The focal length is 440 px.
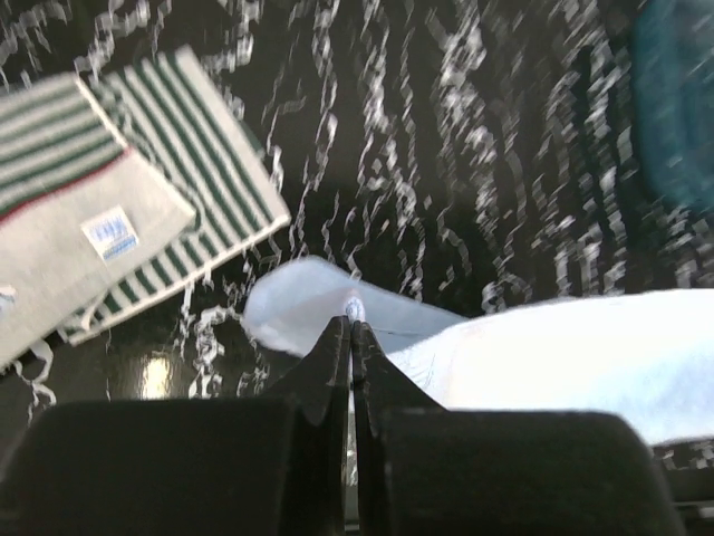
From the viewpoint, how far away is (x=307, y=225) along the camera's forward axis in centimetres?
44.3

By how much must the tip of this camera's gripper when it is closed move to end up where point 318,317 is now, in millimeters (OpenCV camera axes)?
(-37, 25, 276)

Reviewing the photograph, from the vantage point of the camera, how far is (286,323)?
41.6cm

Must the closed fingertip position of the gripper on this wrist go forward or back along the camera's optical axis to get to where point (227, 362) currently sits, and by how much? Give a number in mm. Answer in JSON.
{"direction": "forward", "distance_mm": 247}

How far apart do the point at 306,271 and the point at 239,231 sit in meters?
0.075

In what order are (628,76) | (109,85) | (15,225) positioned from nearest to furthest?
(15,225)
(109,85)
(628,76)

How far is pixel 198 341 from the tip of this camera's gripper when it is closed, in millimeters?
287

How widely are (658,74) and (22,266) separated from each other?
0.814 metres

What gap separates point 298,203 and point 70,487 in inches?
16.77

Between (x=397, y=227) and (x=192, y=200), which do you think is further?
(x=397, y=227)

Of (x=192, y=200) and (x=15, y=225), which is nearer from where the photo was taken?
(x=15, y=225)

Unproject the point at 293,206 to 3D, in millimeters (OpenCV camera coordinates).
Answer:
(-66, -67, 444)

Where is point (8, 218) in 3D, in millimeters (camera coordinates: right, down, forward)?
(-273, -42, 335)

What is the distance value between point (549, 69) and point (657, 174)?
0.207 metres

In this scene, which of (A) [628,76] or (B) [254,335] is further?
(A) [628,76]

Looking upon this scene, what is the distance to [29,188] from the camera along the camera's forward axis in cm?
34.7

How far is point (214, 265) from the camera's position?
408 millimetres

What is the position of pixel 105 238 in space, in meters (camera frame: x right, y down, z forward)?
(-0.213, -0.028, 0.363)

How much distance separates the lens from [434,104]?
51.5 centimetres

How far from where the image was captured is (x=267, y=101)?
1.505ft

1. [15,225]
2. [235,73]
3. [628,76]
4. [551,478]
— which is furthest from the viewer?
[628,76]

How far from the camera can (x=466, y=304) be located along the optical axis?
0.473m

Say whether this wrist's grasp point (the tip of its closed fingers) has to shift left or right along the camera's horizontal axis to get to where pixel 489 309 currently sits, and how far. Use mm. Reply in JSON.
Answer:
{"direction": "right", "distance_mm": 146}

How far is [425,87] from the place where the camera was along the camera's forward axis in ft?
1.695

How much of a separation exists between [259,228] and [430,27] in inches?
13.41

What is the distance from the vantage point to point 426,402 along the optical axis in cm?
7.7

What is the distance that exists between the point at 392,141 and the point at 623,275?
33.3 centimetres
